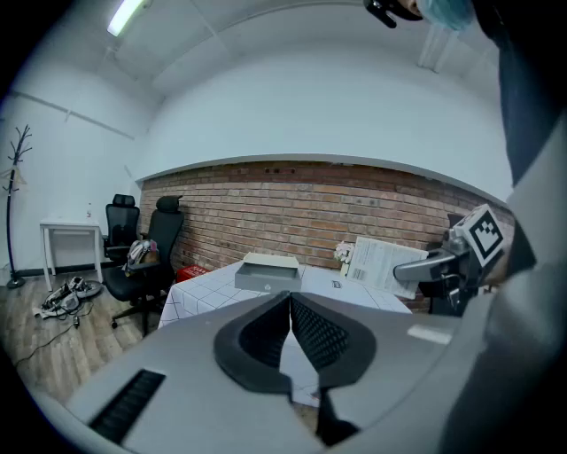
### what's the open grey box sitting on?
a table with a white grid-patterned cover

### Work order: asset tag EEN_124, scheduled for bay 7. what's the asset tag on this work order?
The asset tag is EEN_124.

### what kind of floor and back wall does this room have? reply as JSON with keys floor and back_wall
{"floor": "wood-look", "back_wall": "brick below, white above"}

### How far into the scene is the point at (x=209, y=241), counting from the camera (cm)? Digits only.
105.0

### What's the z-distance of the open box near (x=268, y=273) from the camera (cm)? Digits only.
57.1

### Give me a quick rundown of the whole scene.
A wide fisheye view of a room with white upper walls and a brick lower section, with gripper fingers in the foreground. A table with a white gridded cover holds an open grey box, and another gripper device with a black-and-white square marker is on the right. On the left are black office chairs, a small white table, a dark coat stand and some cables on the floor.

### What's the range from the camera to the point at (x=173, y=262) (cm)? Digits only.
120.2

